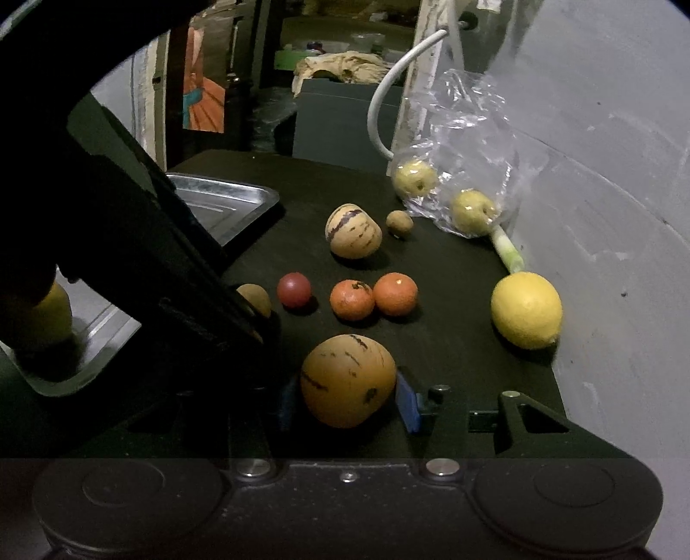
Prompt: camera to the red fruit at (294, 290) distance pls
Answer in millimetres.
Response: Approx. 213 millimetres.

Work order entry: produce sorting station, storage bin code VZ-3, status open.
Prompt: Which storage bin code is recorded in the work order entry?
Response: Bin code VZ-3.

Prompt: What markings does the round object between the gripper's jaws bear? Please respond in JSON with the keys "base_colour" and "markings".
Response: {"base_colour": "yellow-orange", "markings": "dark streaks and blotches"}

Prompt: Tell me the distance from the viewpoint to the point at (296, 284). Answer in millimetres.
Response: Approx. 214 millimetres.

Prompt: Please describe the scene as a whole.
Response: A dark gripper reaches over a black table on which several round, fruit-like objects in yellow, orange and red are scattered. Metal trays lie to the left, while a clear plastic bag holding pale yellow fruit rests near a grey wall on the right. A cluttered area with a hanging orange picture is visible in the background.

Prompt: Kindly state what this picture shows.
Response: The picture shows a wrist-level view of a gripper above a dark table with assorted fruit, metal trays and a clear plastic bag.

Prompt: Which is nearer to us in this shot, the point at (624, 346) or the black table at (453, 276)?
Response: The point at (624, 346).

